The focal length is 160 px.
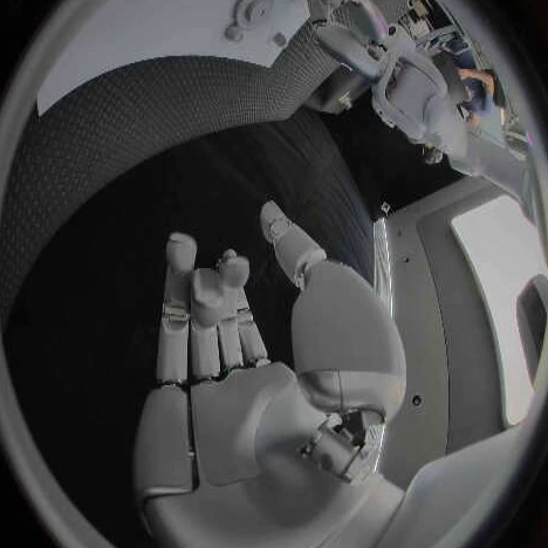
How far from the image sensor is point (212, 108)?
9.71 inches

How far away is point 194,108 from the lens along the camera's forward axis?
210 millimetres

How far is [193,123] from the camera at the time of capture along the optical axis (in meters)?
0.243

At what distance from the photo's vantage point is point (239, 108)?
315mm

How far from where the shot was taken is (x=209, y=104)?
0.229 m

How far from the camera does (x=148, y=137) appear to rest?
0.568ft
